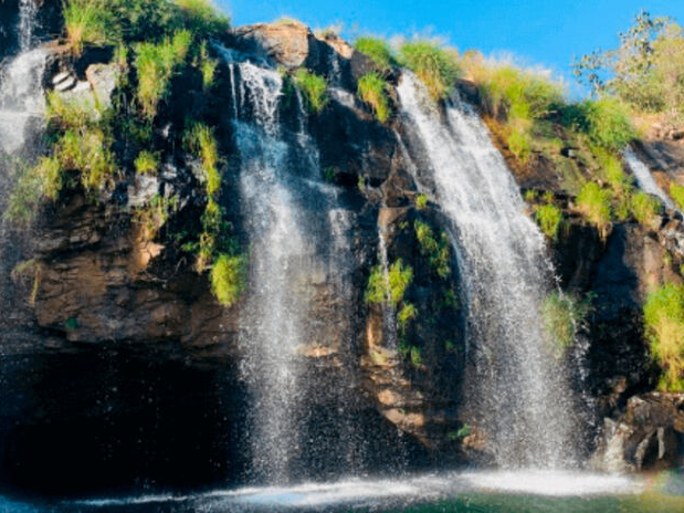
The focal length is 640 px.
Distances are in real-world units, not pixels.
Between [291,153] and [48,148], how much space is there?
398 centimetres

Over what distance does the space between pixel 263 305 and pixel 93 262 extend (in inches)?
99.0

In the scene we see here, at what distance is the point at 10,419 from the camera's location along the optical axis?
30.6 ft

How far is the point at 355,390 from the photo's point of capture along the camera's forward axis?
398 inches

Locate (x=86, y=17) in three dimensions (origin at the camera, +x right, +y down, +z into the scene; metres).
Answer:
(-4.42, -4.15, 11.34)

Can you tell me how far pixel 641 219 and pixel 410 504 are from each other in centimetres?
838

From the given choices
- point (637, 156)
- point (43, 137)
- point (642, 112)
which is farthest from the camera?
point (642, 112)

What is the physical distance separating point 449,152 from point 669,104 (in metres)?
12.0

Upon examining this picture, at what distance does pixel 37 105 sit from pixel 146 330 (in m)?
4.02

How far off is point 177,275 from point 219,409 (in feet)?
7.29

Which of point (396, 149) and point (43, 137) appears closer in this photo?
point (43, 137)

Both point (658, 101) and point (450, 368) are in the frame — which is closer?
point (450, 368)

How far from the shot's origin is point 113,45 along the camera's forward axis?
11.4m

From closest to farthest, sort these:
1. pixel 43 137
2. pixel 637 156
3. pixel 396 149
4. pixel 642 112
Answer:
1. pixel 43 137
2. pixel 396 149
3. pixel 637 156
4. pixel 642 112

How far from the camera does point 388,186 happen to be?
39.4 ft

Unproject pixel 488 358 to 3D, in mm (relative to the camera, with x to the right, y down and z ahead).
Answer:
(2479, 1723, 10678)

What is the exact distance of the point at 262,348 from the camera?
9.87 metres

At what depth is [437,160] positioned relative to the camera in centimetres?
1331

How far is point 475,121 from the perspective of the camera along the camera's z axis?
1511cm

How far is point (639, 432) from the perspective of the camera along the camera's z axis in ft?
33.6

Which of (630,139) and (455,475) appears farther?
(630,139)

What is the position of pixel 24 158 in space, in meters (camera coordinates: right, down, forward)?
(-4.60, -1.42, 9.56)

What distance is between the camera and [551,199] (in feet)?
43.8
